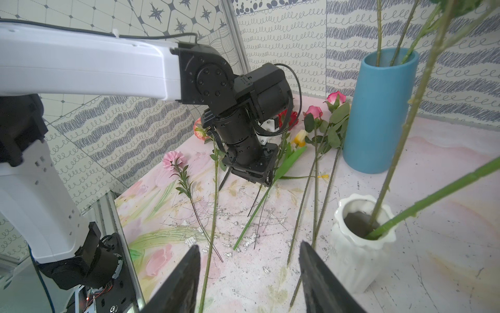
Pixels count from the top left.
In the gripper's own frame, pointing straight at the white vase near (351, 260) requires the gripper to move down.
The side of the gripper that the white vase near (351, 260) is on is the right.
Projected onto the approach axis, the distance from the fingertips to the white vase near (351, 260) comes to 5.3 centimetres.
